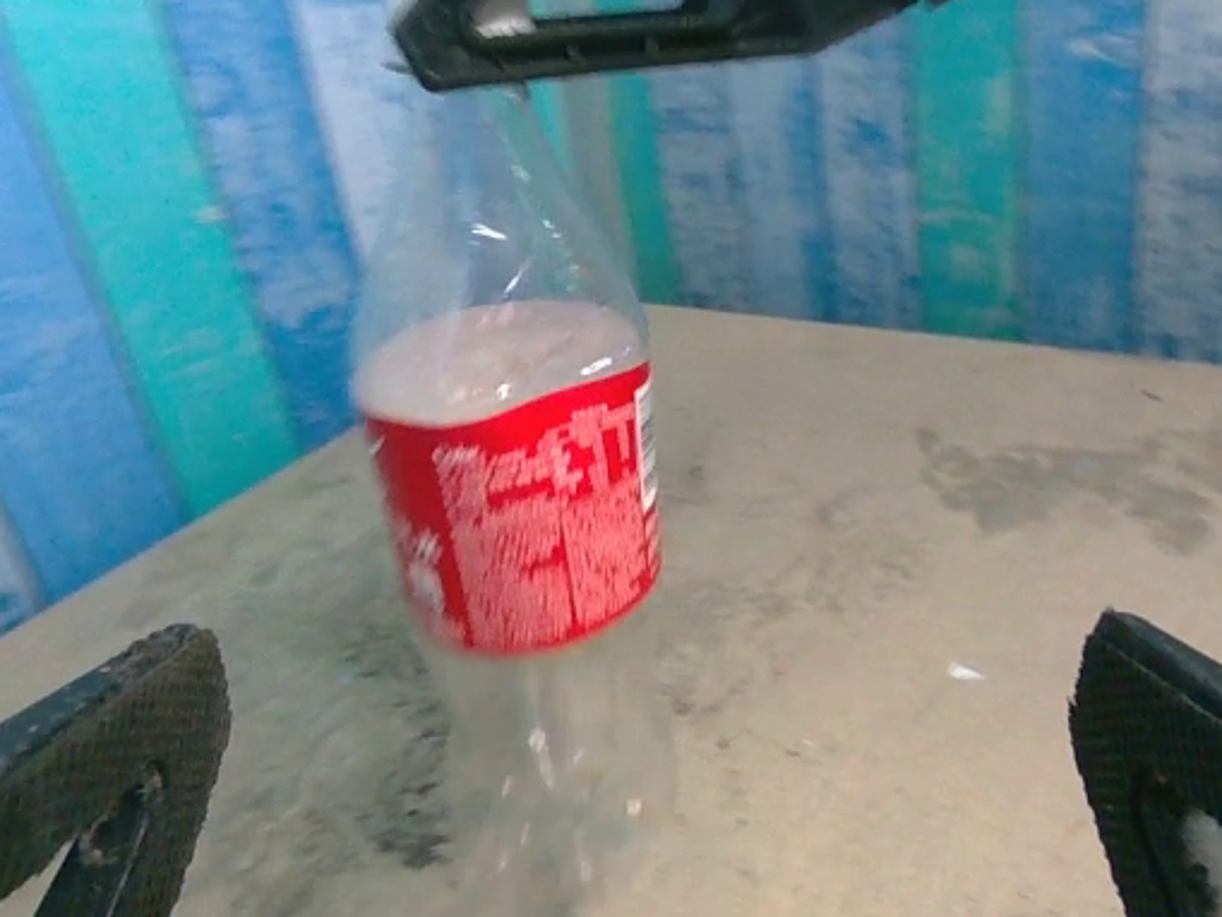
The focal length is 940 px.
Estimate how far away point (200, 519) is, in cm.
60.4
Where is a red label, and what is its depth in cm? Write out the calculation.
Position in the image: (522, 510)
Endpoints: (395, 546), (655, 495)
Size in pixels = sqrt((655 - 395)**2 + (546 - 495)**2) = 265 px
Actual size ~ 6.3 cm
Depth = focal length * actual size / size in pixels = 940 * 6.3 / 265 = 22.3 cm
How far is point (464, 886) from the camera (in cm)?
33.3
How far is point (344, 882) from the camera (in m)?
0.342
